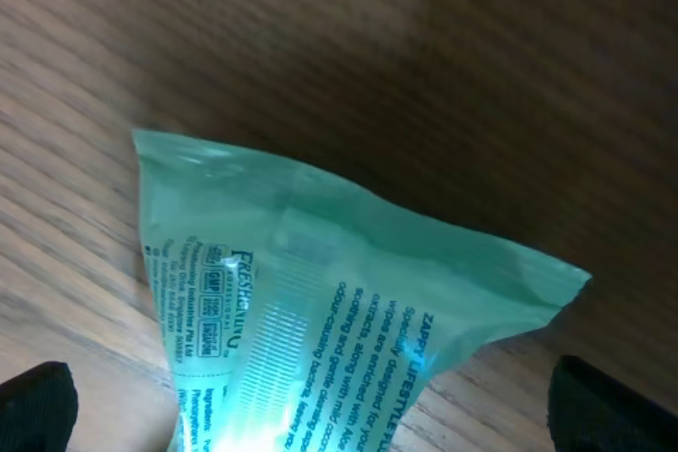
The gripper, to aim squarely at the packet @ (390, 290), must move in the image up.
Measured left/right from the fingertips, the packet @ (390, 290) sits 19 mm to the right.
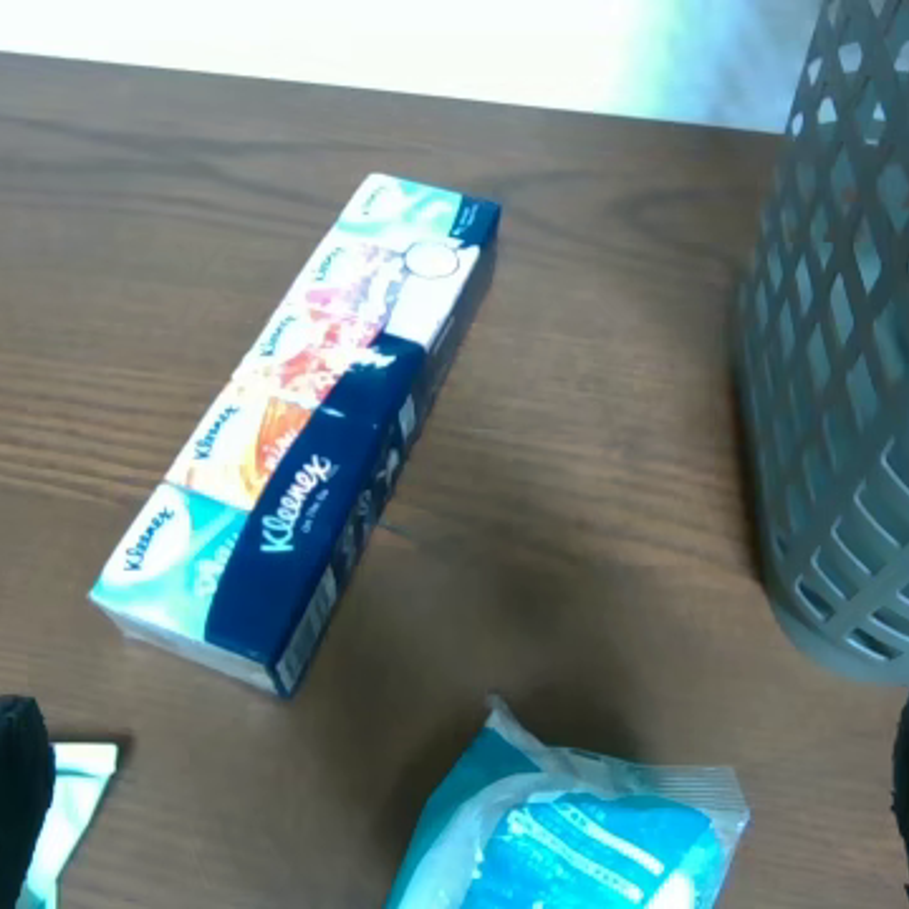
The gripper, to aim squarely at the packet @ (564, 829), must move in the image down.
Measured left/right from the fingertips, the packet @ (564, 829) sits 38 mm to the right.
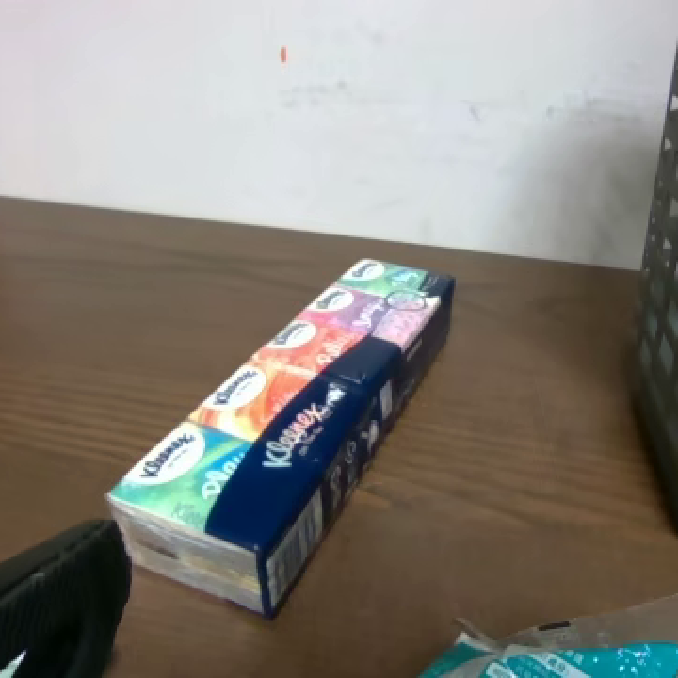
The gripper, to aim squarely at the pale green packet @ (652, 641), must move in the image down.
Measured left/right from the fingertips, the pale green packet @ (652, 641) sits 71 mm to the right.
